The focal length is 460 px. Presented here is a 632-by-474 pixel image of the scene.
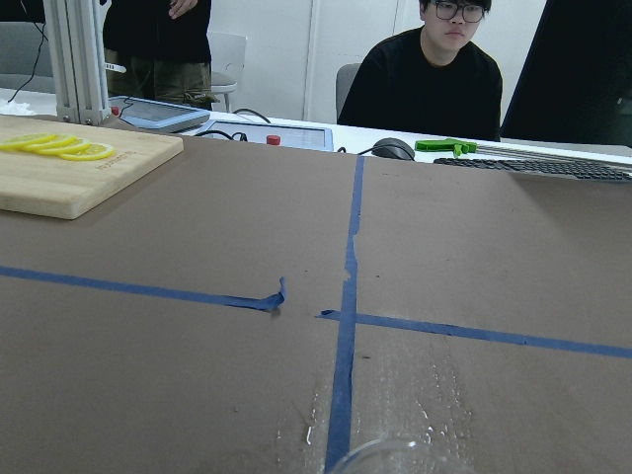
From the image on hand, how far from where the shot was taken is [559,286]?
1.191 feet

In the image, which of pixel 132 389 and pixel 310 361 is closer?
pixel 132 389

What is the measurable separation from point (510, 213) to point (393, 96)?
38.93 inches

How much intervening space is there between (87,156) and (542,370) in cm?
45.8

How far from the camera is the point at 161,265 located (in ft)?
1.107

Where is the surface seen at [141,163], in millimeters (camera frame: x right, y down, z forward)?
(-188, -77, 491)

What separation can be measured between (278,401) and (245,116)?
116.6 centimetres

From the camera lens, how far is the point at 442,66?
1.373 meters

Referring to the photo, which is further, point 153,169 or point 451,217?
point 153,169

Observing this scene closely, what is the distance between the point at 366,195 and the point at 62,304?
327 millimetres

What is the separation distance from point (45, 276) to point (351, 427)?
0.230m

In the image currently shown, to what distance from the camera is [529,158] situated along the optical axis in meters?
1.136

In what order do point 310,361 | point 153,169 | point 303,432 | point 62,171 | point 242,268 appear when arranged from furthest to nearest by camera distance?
point 153,169
point 62,171
point 242,268
point 310,361
point 303,432

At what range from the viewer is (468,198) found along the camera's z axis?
1.755 ft

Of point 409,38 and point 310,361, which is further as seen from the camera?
point 409,38

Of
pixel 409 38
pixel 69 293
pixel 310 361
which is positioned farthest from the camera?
pixel 409 38

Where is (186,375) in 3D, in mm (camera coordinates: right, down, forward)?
(-69, 74, 240)

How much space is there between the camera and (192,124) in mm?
1118

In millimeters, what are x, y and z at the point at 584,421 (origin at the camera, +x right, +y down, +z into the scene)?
(139, 96, 236)

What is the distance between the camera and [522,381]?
0.259m

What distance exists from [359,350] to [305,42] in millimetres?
2360

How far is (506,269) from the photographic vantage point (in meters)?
0.383

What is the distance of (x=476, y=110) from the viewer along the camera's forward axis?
1423 mm
